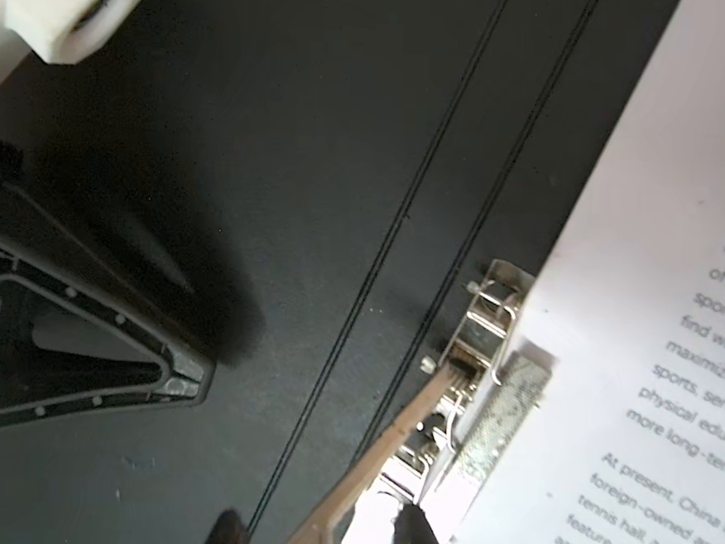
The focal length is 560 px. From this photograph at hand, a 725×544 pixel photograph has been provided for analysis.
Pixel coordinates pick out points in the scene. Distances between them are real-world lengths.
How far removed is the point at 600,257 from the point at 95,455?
0.605 feet

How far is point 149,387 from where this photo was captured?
16.0cm

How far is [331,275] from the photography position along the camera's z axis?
16.9cm

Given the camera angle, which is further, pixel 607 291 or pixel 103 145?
pixel 103 145

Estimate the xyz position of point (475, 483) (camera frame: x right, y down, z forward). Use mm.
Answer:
(31, 56, 168)

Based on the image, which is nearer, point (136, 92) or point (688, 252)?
point (688, 252)

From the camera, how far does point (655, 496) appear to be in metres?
0.154

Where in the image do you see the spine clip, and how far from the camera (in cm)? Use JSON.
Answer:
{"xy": [479, 373], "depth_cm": 16.2}

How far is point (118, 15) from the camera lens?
0.449 feet

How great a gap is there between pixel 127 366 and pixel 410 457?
89mm

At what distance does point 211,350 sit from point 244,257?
0.029m

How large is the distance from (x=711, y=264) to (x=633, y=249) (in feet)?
0.055

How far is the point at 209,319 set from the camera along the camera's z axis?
183mm

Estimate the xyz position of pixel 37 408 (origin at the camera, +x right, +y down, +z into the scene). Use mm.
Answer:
(-92, 35, 151)

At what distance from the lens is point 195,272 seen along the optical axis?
18.1 cm

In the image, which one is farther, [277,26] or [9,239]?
[277,26]

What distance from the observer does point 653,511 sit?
15.5cm

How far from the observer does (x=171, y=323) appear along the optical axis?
0.162 meters
